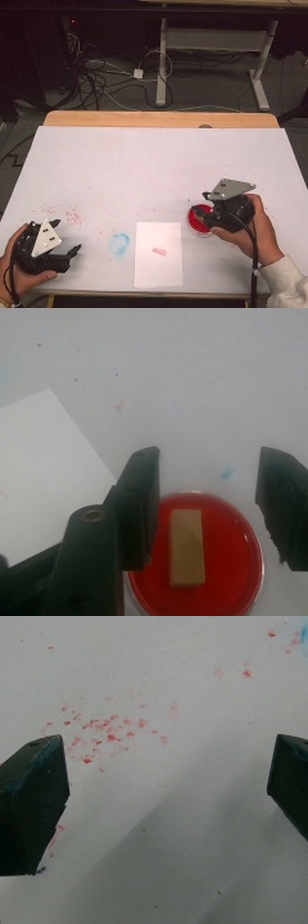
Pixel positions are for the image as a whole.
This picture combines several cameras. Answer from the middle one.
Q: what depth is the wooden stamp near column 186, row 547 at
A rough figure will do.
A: 13 cm
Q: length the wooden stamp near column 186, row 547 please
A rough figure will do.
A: 4 cm
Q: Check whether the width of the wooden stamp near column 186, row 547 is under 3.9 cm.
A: yes
